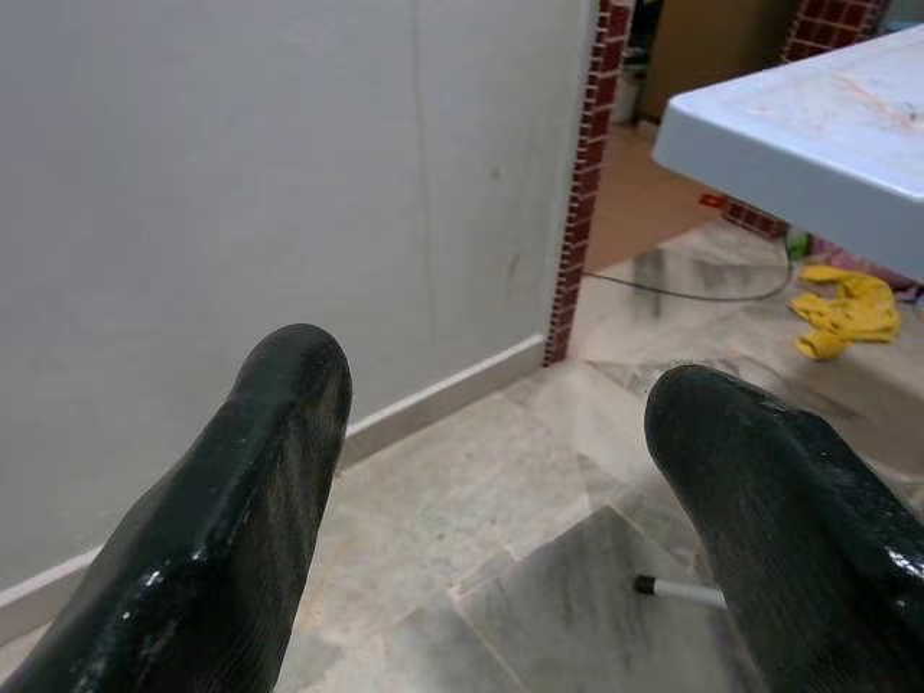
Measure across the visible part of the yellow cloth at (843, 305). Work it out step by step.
Actual span ≈ 23.6 cm
Endpoints: (799, 316), (892, 295)
Span in pixels = √((892 − 799)² + (316 − 295)²) = 95 px
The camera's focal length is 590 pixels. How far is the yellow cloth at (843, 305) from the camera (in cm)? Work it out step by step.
Depth = focal length × actual span ÷ span in pixels = 590 × 23.6 ÷ 95 = 146.6 cm
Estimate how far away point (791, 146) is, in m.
0.37
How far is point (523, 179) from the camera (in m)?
0.97
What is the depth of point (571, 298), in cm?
120.7
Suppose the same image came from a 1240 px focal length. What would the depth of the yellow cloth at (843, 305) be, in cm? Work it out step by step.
Depth = focal length × actual span ÷ span in pixels = 1240 × 23.6 ÷ 95 = 308.0 cm
